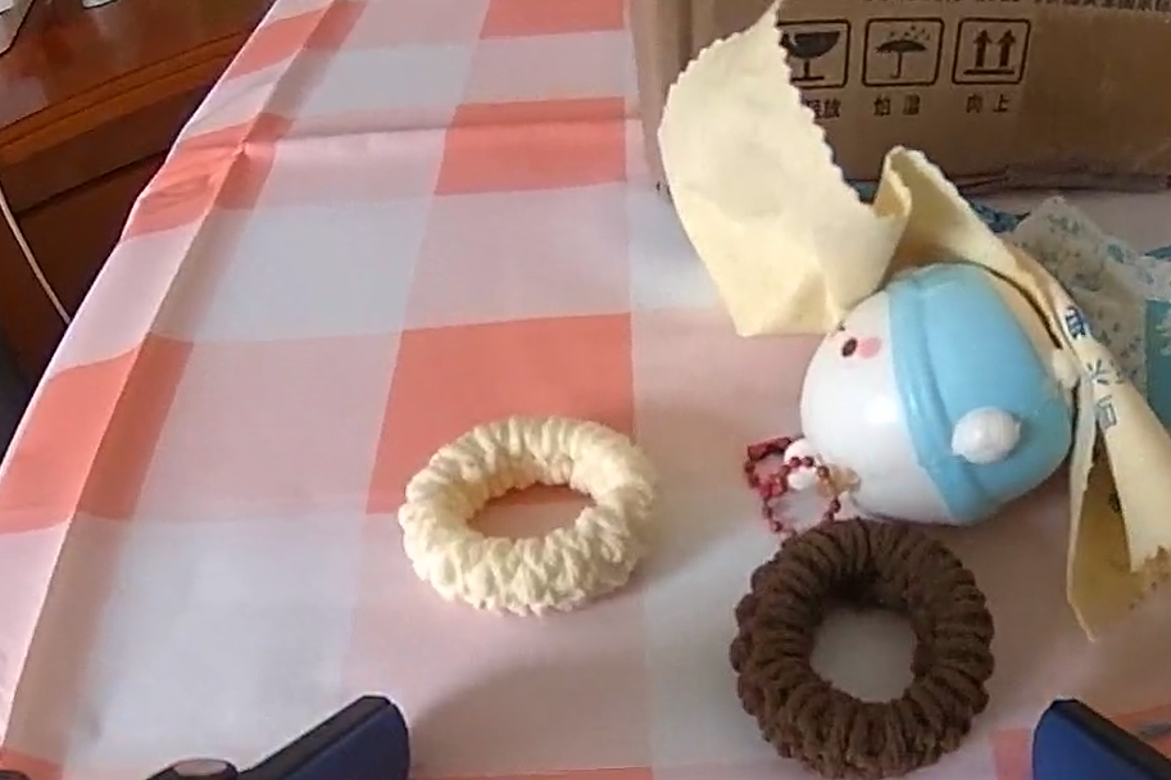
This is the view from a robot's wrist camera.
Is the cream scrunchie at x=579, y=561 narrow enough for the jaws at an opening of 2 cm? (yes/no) no
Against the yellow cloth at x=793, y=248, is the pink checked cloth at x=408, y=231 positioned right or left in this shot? left
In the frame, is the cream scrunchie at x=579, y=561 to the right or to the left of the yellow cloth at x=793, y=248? left
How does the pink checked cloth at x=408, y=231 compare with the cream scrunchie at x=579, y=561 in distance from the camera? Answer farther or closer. farther
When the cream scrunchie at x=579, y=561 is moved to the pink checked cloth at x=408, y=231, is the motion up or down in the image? up
